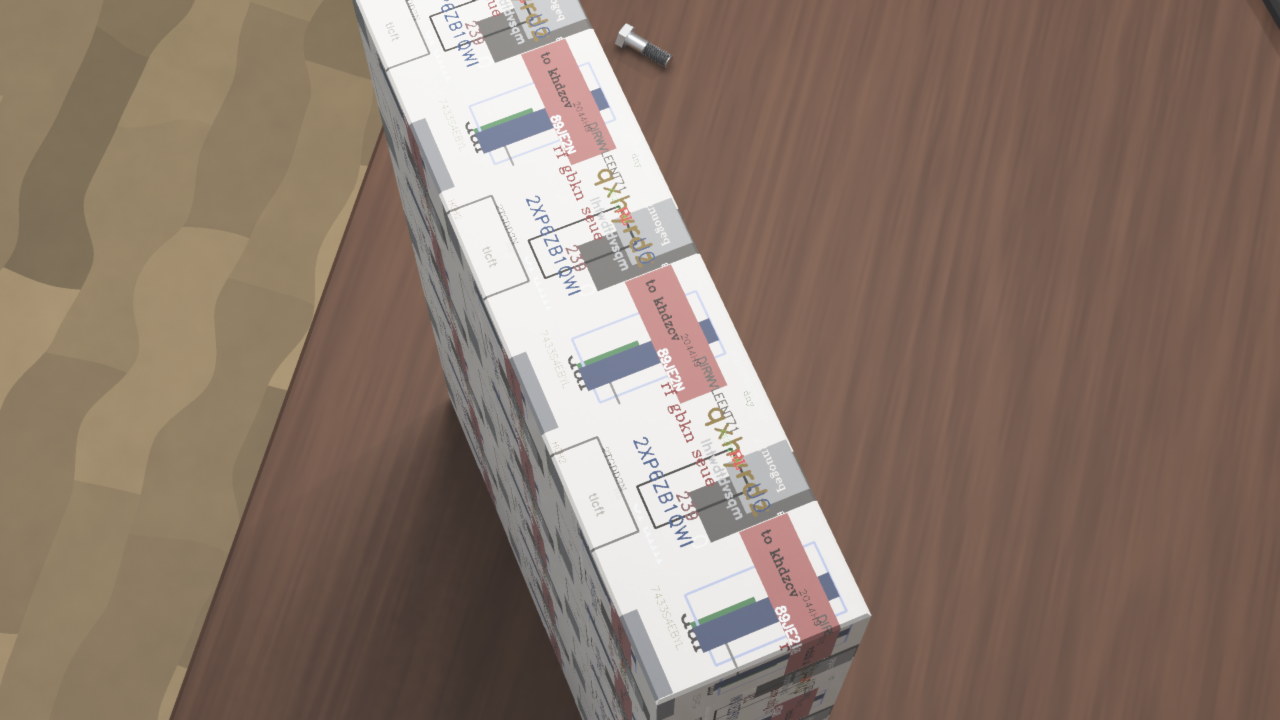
**Question:** Please give distance of the surface at (177,453) from the bolt seen at (642,45). No need to be exact.
**Answer:** About 29 in

**Question:** Which one is closer up, the surface at (1056,686) or the surface at (616,306)?
**Answer:** The surface at (616,306)

**Question:** Camera-to-surface at (618,438) range? No need to be exact.
**Answer:** About 18 in

